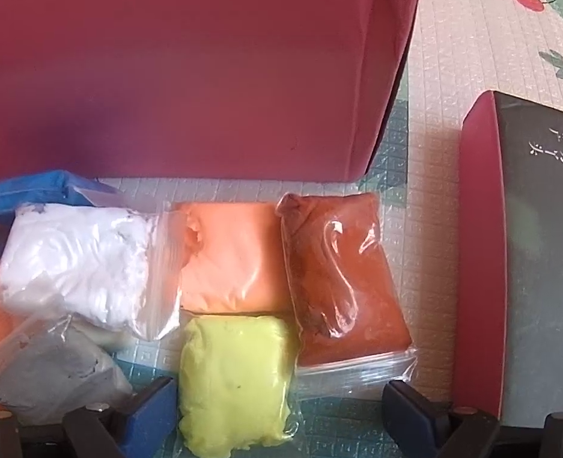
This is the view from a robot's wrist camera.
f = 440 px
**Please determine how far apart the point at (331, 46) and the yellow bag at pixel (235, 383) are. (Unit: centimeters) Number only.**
11.0

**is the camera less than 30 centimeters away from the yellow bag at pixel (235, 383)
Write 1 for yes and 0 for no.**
1

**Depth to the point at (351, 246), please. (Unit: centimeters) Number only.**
15.8

